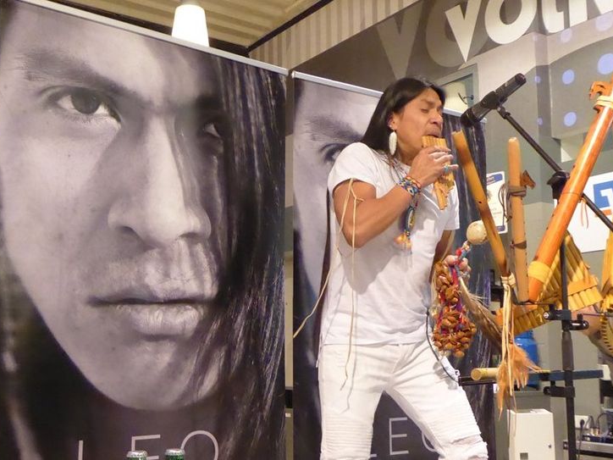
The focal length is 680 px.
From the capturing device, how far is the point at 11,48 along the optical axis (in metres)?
2.02

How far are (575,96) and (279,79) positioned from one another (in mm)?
1921

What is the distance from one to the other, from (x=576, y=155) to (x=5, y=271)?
3.12 meters

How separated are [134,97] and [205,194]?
0.40 meters

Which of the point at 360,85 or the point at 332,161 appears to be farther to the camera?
the point at 360,85

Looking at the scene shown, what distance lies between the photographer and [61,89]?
2.10 metres

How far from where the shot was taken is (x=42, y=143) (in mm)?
2050

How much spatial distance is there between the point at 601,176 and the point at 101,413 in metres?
2.82

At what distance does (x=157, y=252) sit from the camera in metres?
2.22

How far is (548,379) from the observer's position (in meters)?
2.18

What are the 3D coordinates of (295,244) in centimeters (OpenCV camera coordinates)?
(-4, 6, 261)

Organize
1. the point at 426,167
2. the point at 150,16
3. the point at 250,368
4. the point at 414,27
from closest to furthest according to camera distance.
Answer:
the point at 426,167 → the point at 250,368 → the point at 414,27 → the point at 150,16

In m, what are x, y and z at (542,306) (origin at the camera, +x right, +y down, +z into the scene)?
(0.70, 0.23, 2.03)

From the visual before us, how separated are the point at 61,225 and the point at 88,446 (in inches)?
26.4

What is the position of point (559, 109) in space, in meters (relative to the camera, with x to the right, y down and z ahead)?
(1.43, -0.68, 3.83)

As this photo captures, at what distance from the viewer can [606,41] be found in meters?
3.56

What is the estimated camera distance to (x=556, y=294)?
208 cm

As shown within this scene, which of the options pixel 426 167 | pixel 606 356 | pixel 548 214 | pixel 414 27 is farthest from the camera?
pixel 414 27

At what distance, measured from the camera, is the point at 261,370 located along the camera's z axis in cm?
243

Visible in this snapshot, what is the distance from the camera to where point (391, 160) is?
88.3 inches

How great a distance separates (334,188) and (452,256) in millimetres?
453

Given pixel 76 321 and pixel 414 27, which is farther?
pixel 414 27

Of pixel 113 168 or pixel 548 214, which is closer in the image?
pixel 113 168
